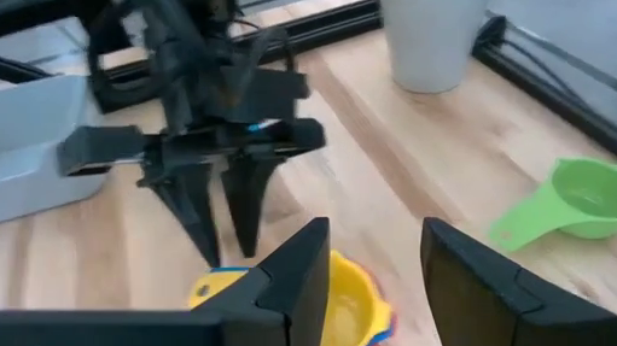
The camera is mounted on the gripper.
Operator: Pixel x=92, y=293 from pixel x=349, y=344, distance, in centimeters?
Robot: about 24.1 cm
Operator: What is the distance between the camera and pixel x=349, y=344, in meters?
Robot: about 0.265 m
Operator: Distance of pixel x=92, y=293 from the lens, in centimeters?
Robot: about 36.3 cm
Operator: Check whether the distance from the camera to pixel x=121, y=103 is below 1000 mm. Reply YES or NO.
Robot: YES
